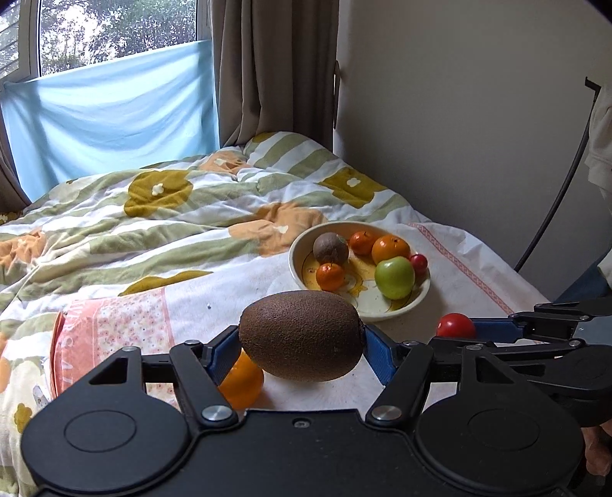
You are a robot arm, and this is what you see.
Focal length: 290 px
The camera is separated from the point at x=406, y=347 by 10.0 cm.
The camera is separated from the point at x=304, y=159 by 112.9 cm.
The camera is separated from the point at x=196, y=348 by 10.2 cm.
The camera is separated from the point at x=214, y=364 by 9.9 cm.
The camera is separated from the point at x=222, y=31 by 94.2 cm.
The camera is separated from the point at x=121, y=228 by 74.8 cm.
